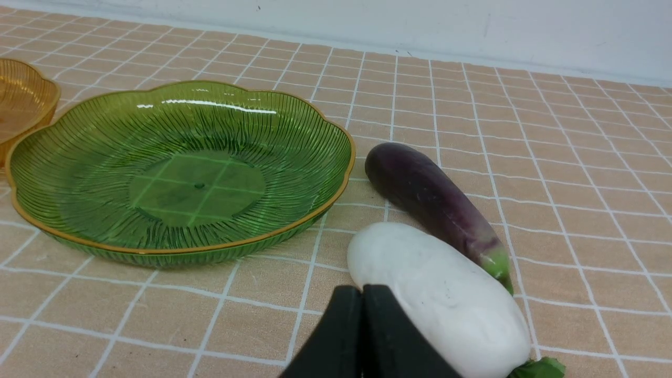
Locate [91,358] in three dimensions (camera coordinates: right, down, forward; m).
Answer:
(-0.139, 0.088, 0.260)

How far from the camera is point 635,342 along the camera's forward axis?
0.996ft

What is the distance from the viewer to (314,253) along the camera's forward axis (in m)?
0.34

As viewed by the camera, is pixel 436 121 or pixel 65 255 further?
pixel 436 121

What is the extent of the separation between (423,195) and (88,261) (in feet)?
0.77

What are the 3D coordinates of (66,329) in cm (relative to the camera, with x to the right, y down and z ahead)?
(-16.0, 7.6, 27.4)

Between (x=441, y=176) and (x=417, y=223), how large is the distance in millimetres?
44

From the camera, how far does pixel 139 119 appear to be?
43.9 cm

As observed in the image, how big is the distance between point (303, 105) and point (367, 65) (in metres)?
0.26

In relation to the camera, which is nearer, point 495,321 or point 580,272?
point 495,321

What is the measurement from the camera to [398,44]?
74.4 cm

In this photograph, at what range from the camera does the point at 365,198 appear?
16.06 inches

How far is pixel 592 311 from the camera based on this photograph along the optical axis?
0.32 metres

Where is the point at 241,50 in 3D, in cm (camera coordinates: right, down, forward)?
(-14.7, -20.8, 67.4)

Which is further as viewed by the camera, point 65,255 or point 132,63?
point 132,63

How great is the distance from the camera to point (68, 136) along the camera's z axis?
39.7 centimetres

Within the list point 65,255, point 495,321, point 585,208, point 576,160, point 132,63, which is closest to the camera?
point 495,321

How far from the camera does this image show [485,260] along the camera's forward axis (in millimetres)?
292

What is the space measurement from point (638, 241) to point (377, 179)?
219 millimetres

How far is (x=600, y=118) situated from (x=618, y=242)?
263 mm

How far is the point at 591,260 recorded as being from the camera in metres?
0.37

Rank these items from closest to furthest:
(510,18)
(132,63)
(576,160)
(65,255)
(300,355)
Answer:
(300,355)
(65,255)
(576,160)
(132,63)
(510,18)

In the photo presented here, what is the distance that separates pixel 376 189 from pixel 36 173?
0.27 meters
